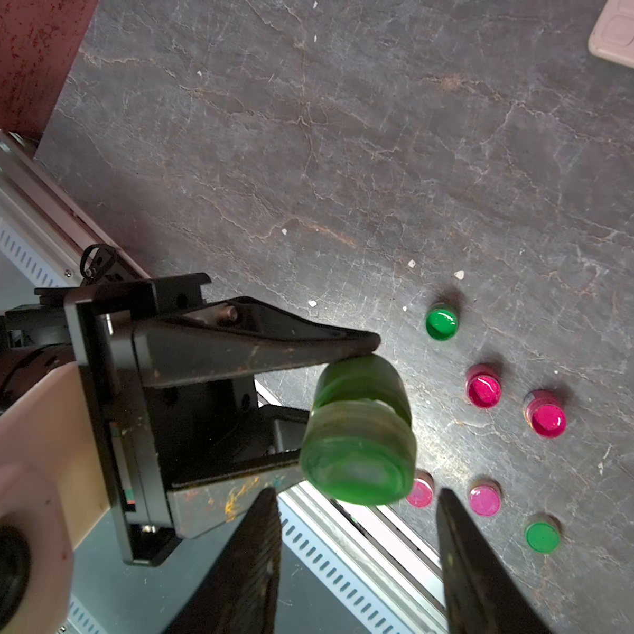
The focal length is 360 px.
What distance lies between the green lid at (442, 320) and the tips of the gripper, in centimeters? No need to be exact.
Around 25 centimeters to the green lid at (442, 320).
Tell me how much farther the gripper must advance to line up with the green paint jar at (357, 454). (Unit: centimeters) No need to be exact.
1 centimeter in the pointing direction.
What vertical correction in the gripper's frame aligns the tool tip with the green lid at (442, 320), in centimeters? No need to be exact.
It's 7 centimeters down in the gripper's frame.
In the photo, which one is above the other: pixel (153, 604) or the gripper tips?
In the photo, the gripper tips are above pixel (153, 604).
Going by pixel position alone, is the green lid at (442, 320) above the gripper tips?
Yes.
